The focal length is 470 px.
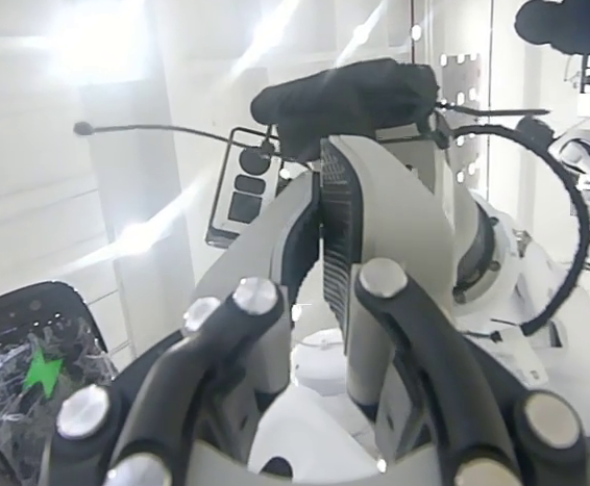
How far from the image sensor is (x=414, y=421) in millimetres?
82

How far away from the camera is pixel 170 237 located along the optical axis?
599.1 cm

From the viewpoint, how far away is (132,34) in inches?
198.39

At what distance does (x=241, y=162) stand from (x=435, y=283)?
18.7cm

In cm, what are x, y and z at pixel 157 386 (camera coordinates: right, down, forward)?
(-2.2, 2.2, 8.1)

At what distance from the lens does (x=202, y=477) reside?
7.2 cm

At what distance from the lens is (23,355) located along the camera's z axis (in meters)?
0.577

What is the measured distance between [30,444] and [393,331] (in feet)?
1.839

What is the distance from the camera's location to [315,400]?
569mm

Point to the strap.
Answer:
(173,132)

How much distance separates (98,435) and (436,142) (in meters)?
0.149

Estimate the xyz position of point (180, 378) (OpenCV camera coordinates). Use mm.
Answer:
(-18, 21, 82)

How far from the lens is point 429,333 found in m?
0.080

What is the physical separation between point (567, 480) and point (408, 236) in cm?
4.7

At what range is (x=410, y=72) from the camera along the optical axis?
13.9cm
